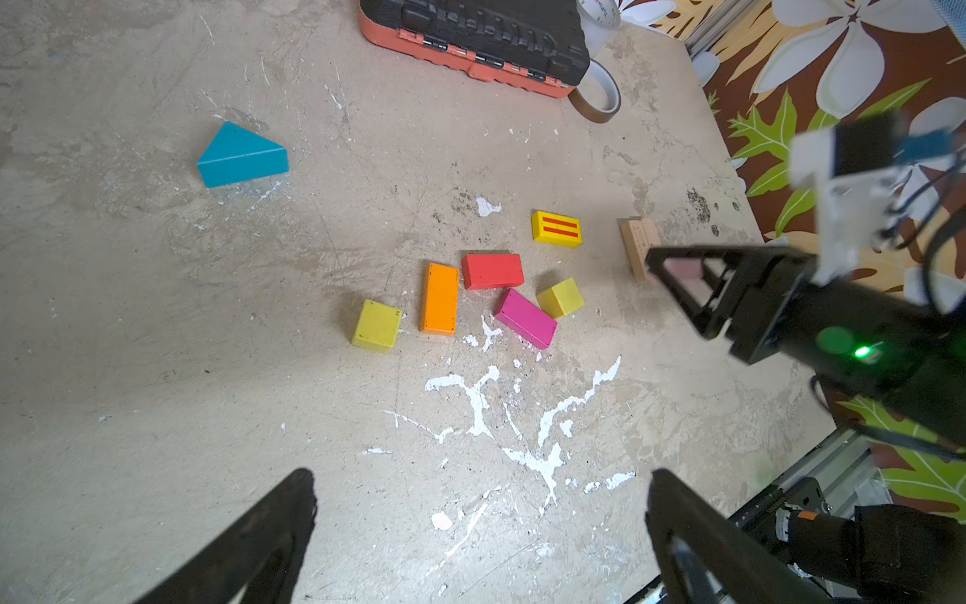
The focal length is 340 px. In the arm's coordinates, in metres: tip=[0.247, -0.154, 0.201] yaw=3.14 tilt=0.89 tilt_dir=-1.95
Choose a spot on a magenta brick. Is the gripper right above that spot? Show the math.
Magenta brick: at (521, 315)
Going straight down, the gripper lands at: (373, 453)
Error right in the image ≈ 0.125 m
Error up in the image ≈ 0.111 m
Image right, in the arm's axes = (cos(yaw), sin(yaw)) = (cos(3.14), sin(3.14)) = (-1.000, 0.002)
Image up, in the arm's axes = (-sin(yaw), cos(yaw)) = (-0.002, -1.000)
Move = error right × image right + error up × image up = 0.125 × (-1.000, 0.002) + 0.111 × (-0.002, -1.000) = (-0.125, -0.111) m
Target = tip + move = (0.247, -0.154) + (-0.125, -0.111) = (0.122, -0.265) m
Length of the move = √((-0.125)² + (-0.111)²) = 0.167 m
Lined up (within 0.02 m)? 0.167 ≥ 0.02, so no
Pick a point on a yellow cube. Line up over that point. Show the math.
Yellow cube: at (377, 328)
Going straight down, the gripper lands at: (373, 453)
Error right in the image ≈ -0.009 m
Error up in the image ≈ 0.082 m
Image right, in the arm's axes = (cos(yaw), sin(yaw)) = (cos(3.14), sin(3.14)) = (-1.000, 0.002)
Image up, in the arm's axes = (-sin(yaw), cos(yaw)) = (-0.002, -1.000)
Move = error right × image right + error up × image up = -0.009 × (-1.000, 0.002) + 0.082 × (-0.002, -1.000) = (0.009, -0.082) m
Target = tip + move = (0.247, -0.154) + (0.009, -0.082) = (0.256, -0.236) m
Length of the move = √(0.009² + (-0.082)²) = 0.082 m
Lined up to begin with (within 0.02 m)? 0.082 ≥ 0.02, so no
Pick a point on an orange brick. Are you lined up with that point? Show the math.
Orange brick: at (440, 292)
Going straight down, the gripper lands at: (373, 453)
Error right in the image ≈ 0.044 m
Error up in the image ≈ 0.121 m
Image right, in the arm's axes = (cos(yaw), sin(yaw)) = (cos(3.14), sin(3.14)) = (-1.000, 0.002)
Image up, in the arm's axes = (-sin(yaw), cos(yaw)) = (-0.002, -1.000)
Move = error right × image right + error up × image up = 0.044 × (-1.000, 0.002) + 0.121 × (-0.002, -1.000) = (-0.044, -0.121) m
Target = tip + move = (0.247, -0.154) + (-0.044, -0.121) = (0.203, -0.275) m
Length of the move = √((-0.044)² + (-0.121)²) = 0.129 m
Lined up (within 0.02 m)? 0.129 ≥ 0.02, so no
